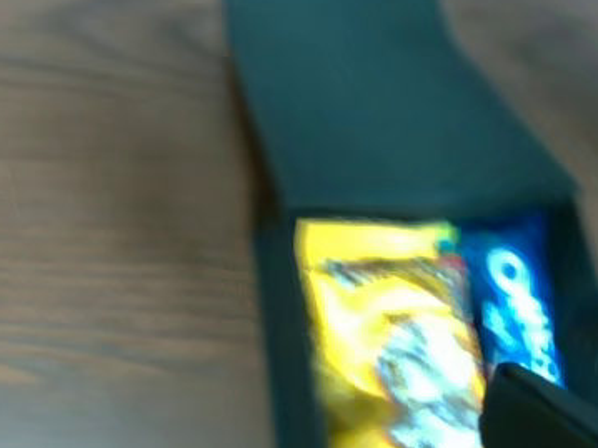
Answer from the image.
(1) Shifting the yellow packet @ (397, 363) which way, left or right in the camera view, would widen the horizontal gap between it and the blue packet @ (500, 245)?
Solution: Left.
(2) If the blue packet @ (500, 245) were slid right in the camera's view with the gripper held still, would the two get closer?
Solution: No.
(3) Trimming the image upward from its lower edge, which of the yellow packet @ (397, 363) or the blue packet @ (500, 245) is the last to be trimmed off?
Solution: The blue packet.
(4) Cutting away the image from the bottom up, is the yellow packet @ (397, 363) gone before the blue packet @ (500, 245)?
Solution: Yes.
